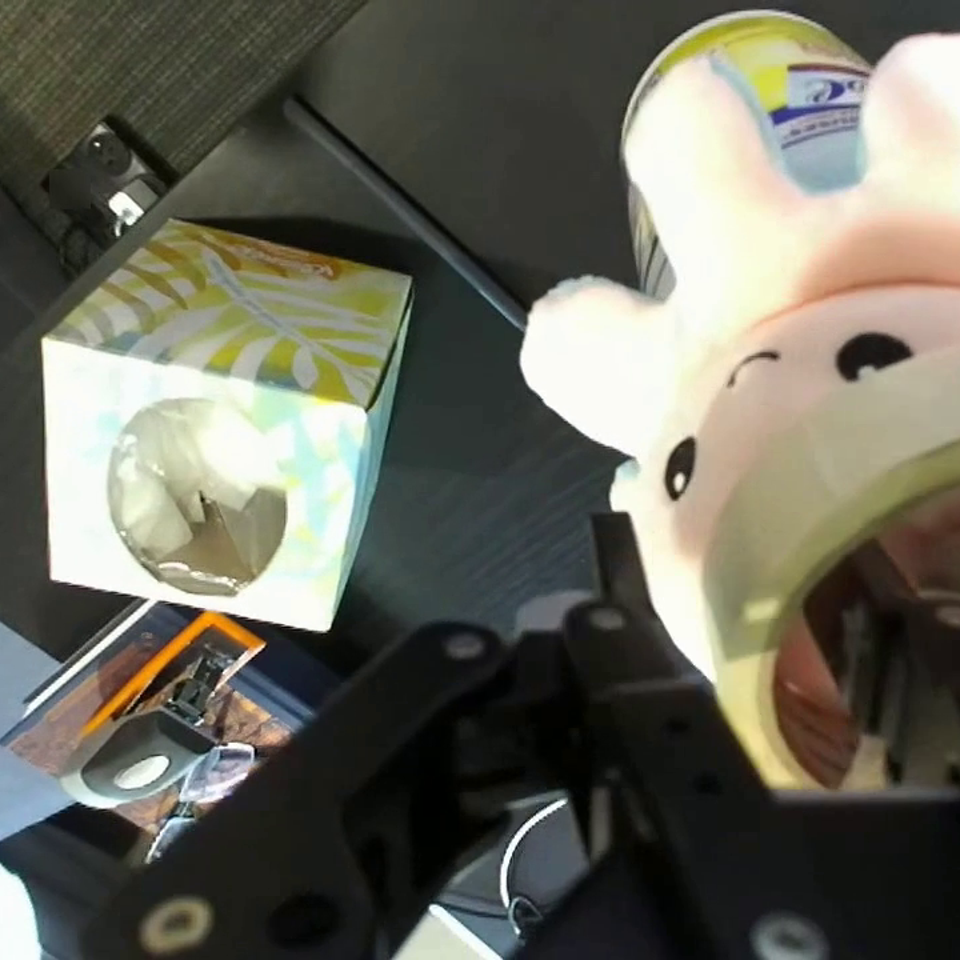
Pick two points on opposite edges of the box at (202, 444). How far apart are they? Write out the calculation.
True size ~ 16.3 cm
Opposite edges: (172, 601), (244, 237)
Apparent size = sqrt((244 - 172)**2 + (601 - 237)**2) = 371 px
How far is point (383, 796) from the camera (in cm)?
9.5
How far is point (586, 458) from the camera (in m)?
0.51
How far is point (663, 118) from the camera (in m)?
0.20
